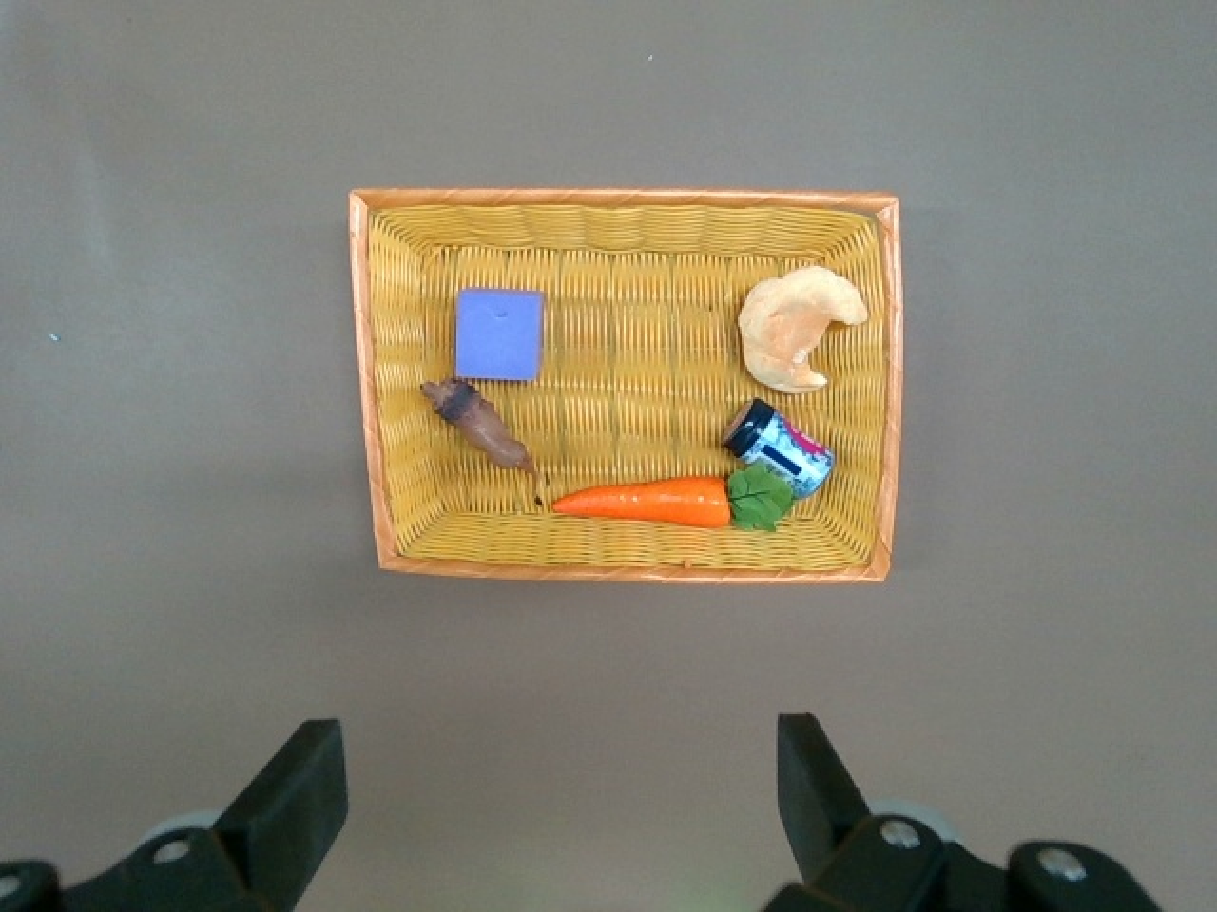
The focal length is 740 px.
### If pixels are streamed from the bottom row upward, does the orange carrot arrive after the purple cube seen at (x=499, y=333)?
no

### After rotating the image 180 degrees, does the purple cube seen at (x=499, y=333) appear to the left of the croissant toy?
no

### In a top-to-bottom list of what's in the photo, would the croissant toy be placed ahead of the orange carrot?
yes

